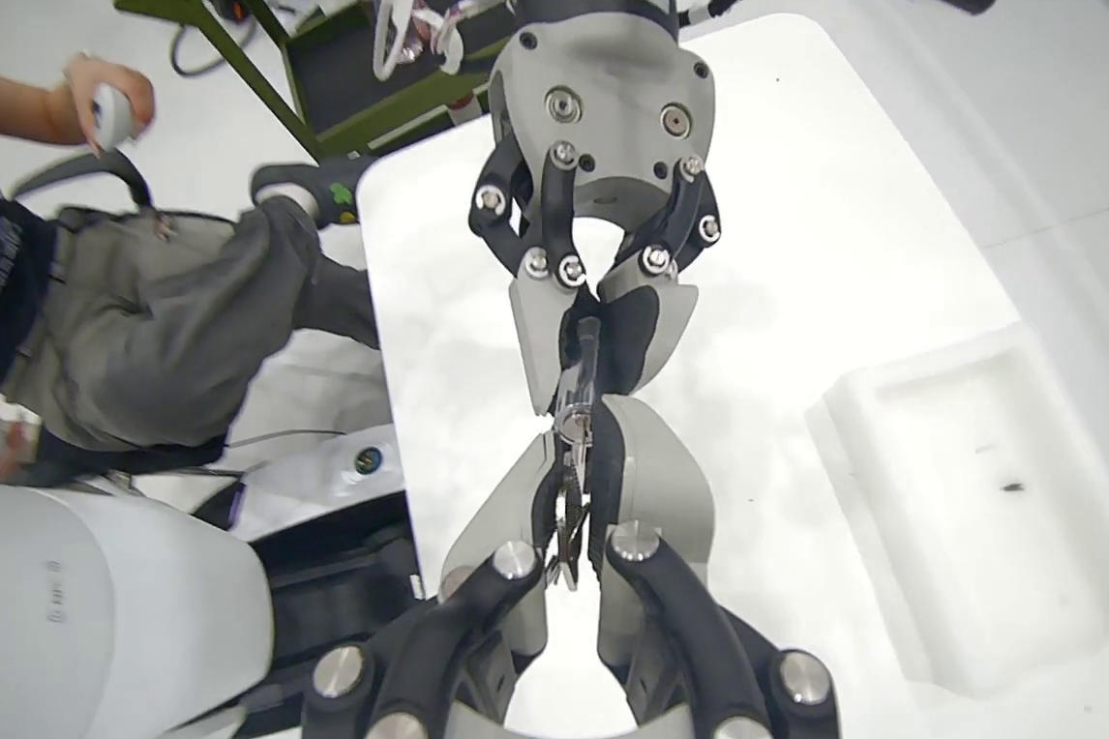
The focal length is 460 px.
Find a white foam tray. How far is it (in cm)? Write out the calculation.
Pixel: (993, 530)
Endpoints: (925, 354), (1044, 665)
Size in the image = √((1044 - 925)² + (665 - 354)²) = 333 px
Physical size ≈ 25.8 cm
Depth = focal length × physical size / size in the image = 460 × 25.8 / 333 = 35.6 cm
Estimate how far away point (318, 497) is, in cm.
77.1
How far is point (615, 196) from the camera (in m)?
0.157
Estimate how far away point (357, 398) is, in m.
1.143
